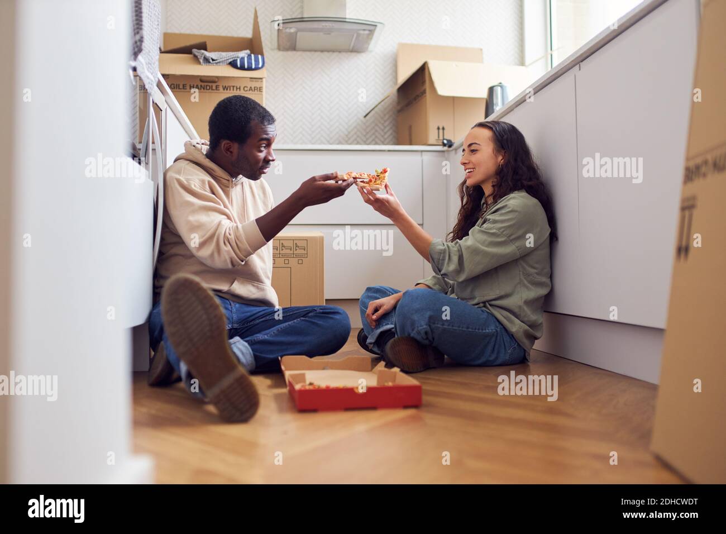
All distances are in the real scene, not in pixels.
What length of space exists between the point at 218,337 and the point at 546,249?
1.13 m

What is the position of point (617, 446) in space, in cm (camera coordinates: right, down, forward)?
(40, 28, 95)

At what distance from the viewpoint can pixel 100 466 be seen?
0.69m

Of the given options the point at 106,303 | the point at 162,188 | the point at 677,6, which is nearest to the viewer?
the point at 106,303

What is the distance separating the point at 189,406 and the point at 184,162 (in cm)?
73

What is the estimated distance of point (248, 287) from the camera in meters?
1.67

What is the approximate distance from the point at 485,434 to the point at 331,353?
808mm

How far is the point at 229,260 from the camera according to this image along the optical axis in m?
1.51

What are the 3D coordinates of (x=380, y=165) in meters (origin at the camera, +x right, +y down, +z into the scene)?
(0.09, -0.51, 3.04)

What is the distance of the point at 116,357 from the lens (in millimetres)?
732

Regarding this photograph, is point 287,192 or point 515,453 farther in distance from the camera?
point 287,192

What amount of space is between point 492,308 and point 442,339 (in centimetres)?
18

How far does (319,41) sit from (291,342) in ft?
8.04

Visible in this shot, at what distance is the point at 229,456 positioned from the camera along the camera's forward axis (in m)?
0.90

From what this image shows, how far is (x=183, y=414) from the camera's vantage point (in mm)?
1170

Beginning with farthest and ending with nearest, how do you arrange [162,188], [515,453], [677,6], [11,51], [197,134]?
[197,134]
[162,188]
[677,6]
[515,453]
[11,51]

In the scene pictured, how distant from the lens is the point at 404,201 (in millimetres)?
3068

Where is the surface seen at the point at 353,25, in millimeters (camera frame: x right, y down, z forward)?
(-54, -1333, 3320)

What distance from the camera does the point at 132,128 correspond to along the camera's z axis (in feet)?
5.26

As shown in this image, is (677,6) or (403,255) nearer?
(677,6)

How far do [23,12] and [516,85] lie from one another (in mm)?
2868

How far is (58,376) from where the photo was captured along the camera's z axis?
0.64 metres
